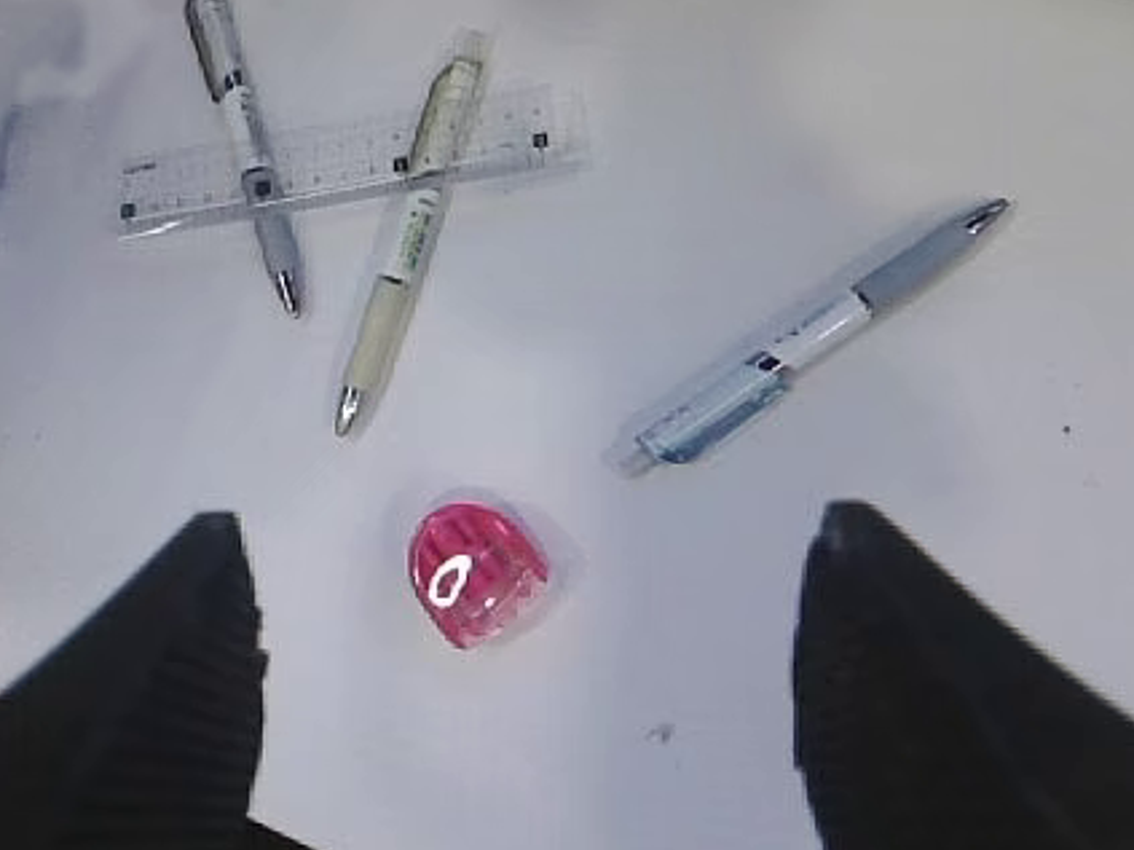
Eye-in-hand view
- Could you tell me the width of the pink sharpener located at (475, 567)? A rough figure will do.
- Best guess: 4 cm.
